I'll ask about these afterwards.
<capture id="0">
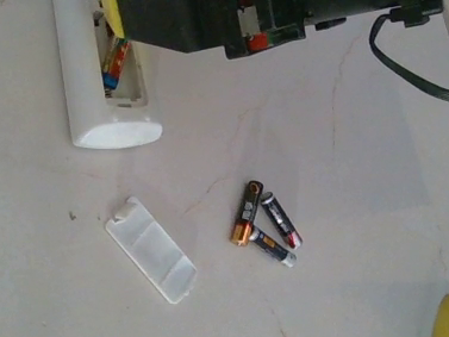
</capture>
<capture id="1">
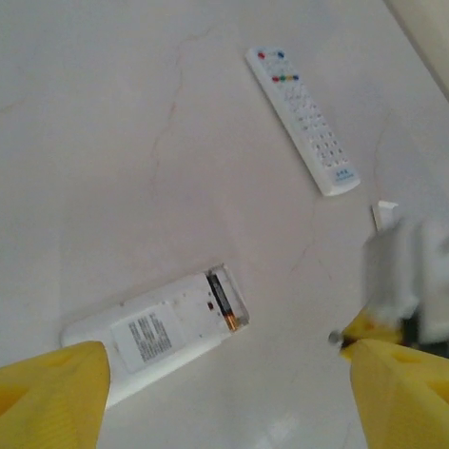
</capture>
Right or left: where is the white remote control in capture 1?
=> Right
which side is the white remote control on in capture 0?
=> Left
